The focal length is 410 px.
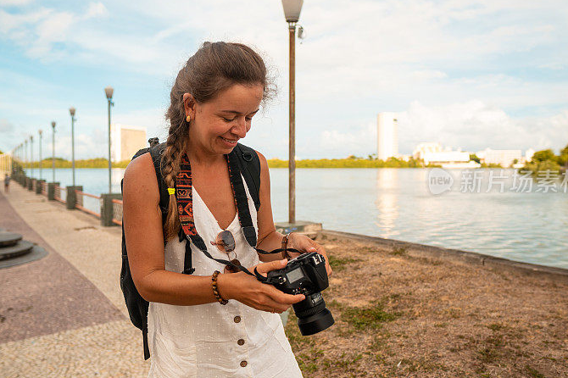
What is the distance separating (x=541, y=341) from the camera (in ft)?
13.8

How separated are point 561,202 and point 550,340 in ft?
118

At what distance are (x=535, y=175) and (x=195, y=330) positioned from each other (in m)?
80.2

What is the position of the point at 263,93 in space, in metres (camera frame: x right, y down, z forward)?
(-0.07, -0.33, 1.44)

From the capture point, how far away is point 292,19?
883 centimetres

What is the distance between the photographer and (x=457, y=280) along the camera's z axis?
21.2 feet

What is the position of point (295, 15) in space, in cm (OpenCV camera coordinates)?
(24, -371, 880)

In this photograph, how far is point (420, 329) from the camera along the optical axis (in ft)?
15.0

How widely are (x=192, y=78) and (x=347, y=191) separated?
51.5 m

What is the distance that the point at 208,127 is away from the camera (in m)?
1.32

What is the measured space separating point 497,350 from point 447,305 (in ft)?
4.28

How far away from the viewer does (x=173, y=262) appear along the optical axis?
138 centimetres

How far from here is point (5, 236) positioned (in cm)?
927

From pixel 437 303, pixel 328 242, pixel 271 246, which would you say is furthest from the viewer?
pixel 328 242

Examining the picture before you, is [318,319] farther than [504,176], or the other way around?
[504,176]

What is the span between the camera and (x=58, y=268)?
7948 millimetres

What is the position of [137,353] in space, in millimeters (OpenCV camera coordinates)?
(-1482, 1668, 4205)

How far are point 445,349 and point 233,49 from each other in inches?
149

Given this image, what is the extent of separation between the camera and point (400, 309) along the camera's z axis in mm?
5204

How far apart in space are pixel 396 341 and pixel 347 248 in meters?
4.61

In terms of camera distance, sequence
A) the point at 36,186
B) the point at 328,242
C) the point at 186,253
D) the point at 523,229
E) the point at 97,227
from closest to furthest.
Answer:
1. the point at 186,253
2. the point at 328,242
3. the point at 97,227
4. the point at 523,229
5. the point at 36,186

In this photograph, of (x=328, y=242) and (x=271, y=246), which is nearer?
(x=271, y=246)

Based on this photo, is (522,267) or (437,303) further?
(522,267)
